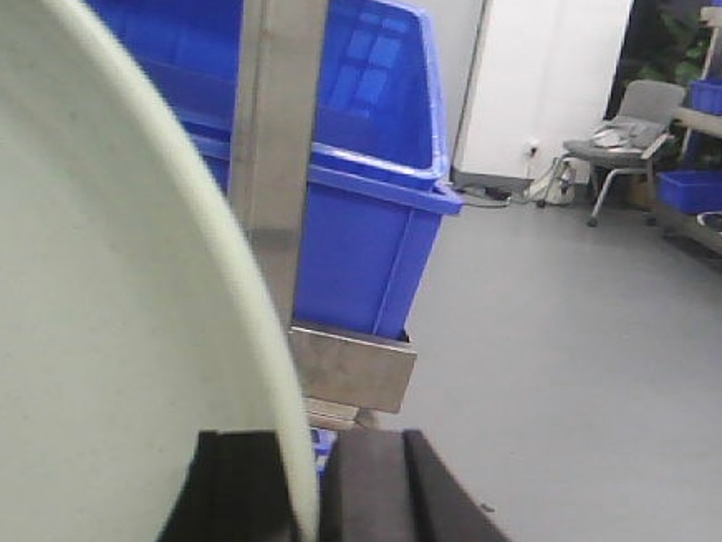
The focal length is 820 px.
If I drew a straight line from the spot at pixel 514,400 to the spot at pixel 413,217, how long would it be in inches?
71.5 inches
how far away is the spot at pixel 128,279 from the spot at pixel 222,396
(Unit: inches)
1.1 inches
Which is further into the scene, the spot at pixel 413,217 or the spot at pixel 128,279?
The spot at pixel 413,217
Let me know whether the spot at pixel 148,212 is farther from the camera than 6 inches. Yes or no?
No
